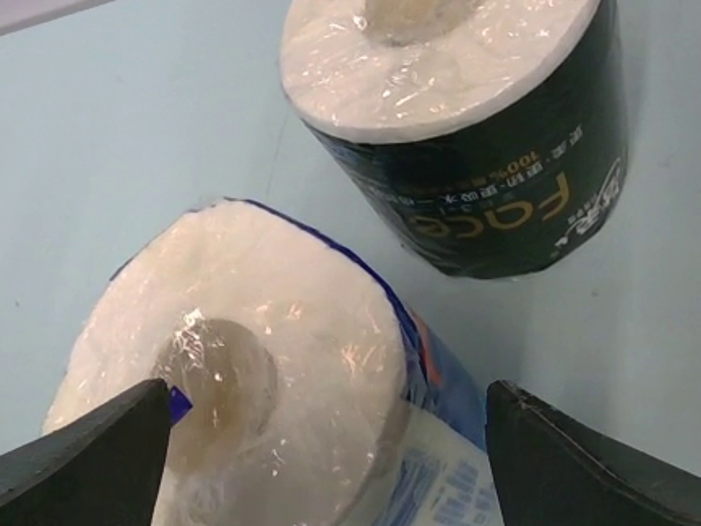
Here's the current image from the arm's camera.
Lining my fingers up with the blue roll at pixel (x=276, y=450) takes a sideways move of 1.1 centimetres left.
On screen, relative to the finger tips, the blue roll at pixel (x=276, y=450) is lower.
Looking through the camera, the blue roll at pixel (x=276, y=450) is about 14.0 centimetres away.
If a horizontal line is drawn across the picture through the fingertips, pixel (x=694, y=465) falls below it.
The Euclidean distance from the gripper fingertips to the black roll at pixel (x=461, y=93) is 8.8 centimetres.
